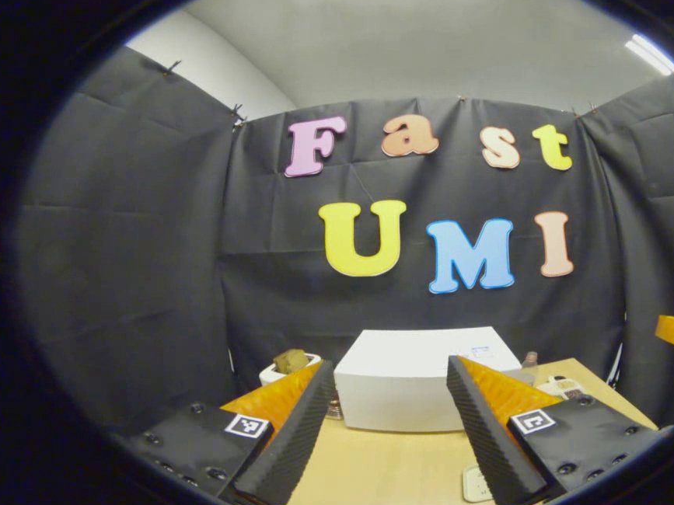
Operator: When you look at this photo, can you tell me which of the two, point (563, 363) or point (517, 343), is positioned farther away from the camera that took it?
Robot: point (517, 343)
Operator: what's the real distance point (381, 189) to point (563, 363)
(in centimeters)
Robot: 111.2 cm
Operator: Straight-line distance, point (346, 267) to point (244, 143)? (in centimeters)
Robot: 90.2 cm
